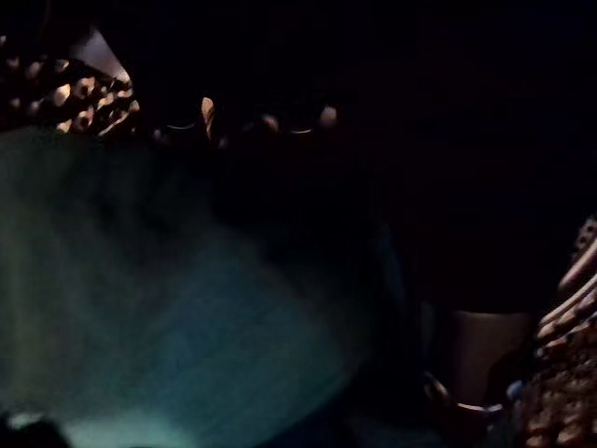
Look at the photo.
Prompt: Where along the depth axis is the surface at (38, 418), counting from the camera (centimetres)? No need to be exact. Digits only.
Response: 8

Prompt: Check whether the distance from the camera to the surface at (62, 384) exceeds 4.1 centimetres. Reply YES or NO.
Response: YES

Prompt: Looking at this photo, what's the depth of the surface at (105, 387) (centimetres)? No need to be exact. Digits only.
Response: 8

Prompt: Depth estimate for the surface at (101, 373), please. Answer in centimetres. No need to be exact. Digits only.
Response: 8

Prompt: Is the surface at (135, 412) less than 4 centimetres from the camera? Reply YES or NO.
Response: NO

